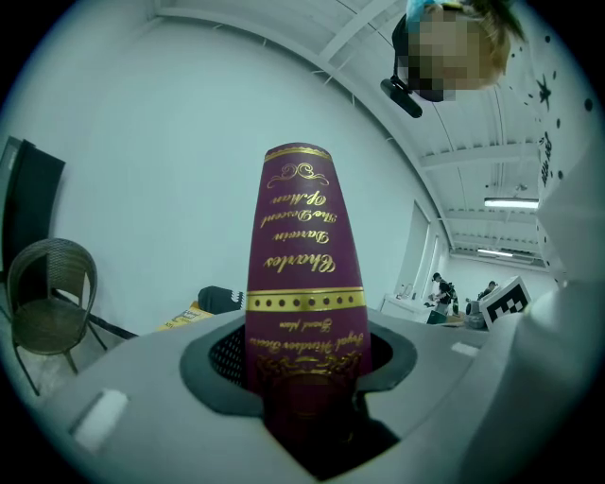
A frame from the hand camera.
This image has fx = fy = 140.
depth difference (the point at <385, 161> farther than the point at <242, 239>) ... 58.4 cm
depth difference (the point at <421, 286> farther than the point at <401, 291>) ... 104.3 cm
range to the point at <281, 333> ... 6.3 cm
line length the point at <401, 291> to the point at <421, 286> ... 180.6 cm
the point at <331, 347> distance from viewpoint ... 6.0 cm
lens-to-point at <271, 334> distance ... 6.4 cm
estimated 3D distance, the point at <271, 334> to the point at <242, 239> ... 83.2 cm
